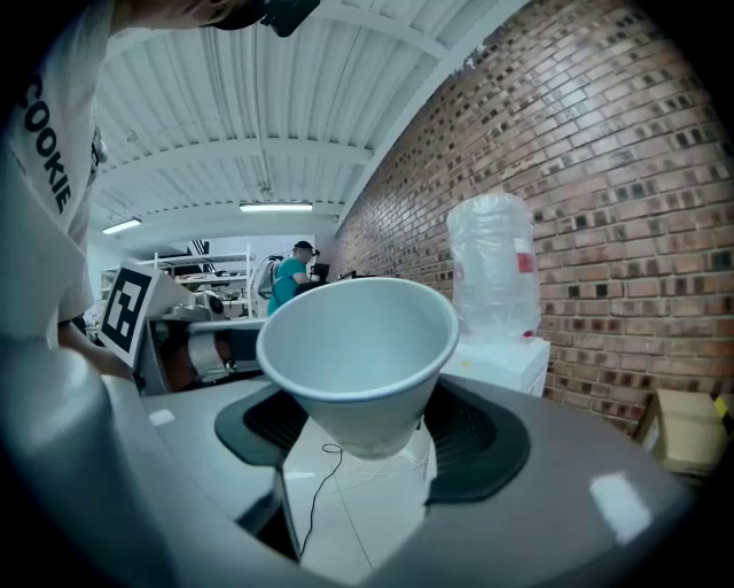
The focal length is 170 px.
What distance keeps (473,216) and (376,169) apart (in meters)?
1.75

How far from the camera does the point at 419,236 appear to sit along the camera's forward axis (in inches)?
47.37

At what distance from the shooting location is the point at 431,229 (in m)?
1.07

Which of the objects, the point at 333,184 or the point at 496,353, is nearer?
the point at 496,353

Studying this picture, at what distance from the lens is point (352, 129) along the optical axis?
5.025 feet

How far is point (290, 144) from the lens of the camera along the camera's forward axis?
1545 millimetres

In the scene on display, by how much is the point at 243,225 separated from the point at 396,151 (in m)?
3.07

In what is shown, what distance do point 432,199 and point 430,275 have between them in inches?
19.89

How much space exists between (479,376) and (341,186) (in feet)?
10.34

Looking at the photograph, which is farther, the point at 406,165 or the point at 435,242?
the point at 406,165

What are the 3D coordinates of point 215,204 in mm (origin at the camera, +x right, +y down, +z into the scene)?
(-2825, -1567, 2386)

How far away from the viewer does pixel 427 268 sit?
115.0 centimetres

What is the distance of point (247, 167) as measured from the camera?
5.924 ft

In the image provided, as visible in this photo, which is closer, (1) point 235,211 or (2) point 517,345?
(2) point 517,345

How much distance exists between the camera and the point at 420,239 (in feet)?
3.91

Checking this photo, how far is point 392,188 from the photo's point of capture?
4.794ft

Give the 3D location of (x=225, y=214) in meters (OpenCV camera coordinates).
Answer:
(-2.650, -1.405, 2.528)

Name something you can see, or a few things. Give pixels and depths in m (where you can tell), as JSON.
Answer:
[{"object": "dispenser", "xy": [505, 361], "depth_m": 0.338}, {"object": "cup", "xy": [358, 351]}]
